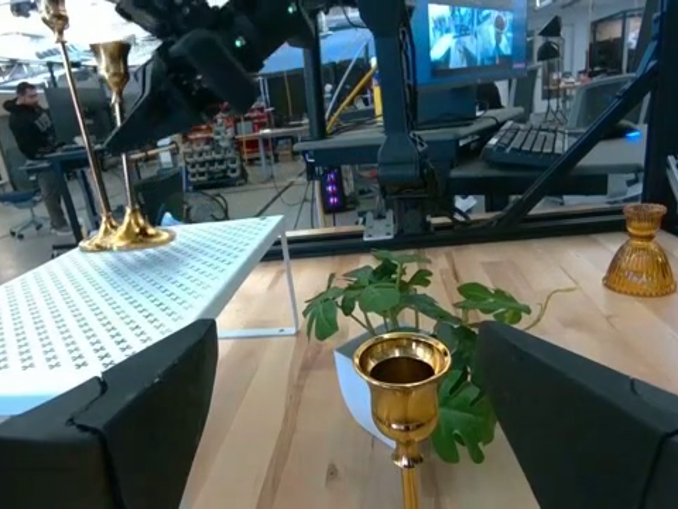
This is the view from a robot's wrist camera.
The camera sees the short-stemmed holder @ (401, 382) at a depth of 165 millimeters.
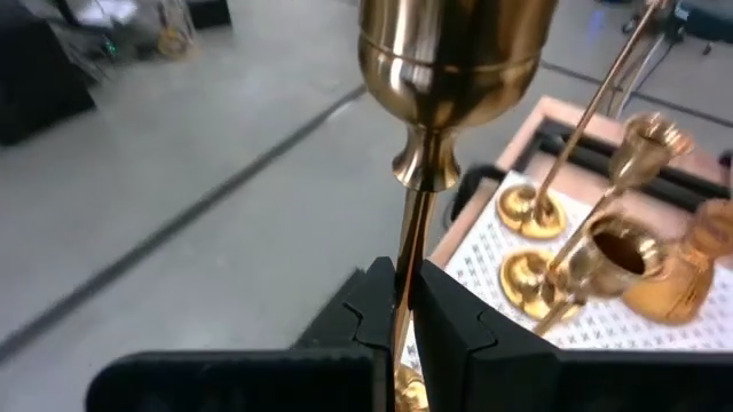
The camera sees the cup @ (457, 47) at a depth of 66 millimeters.
